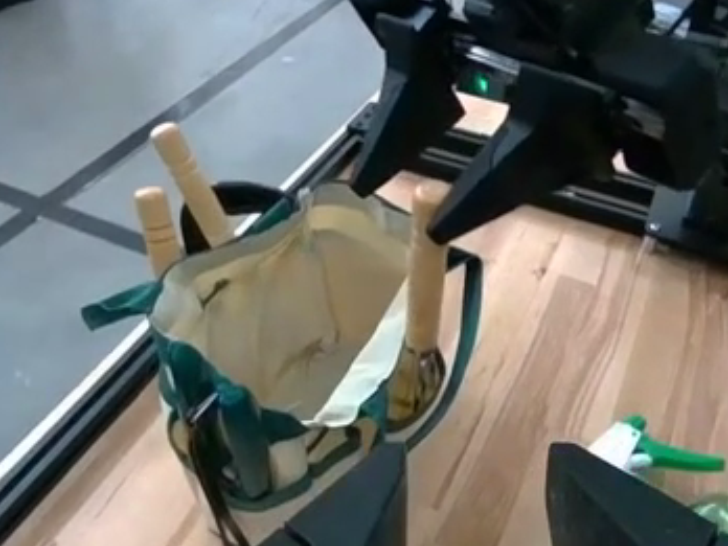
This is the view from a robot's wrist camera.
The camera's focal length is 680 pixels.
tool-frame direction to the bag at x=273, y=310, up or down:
down
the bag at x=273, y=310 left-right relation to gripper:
left
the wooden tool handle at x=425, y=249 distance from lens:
11.7 inches
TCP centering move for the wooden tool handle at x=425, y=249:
left: 0.3 inches; up: 0.1 inches
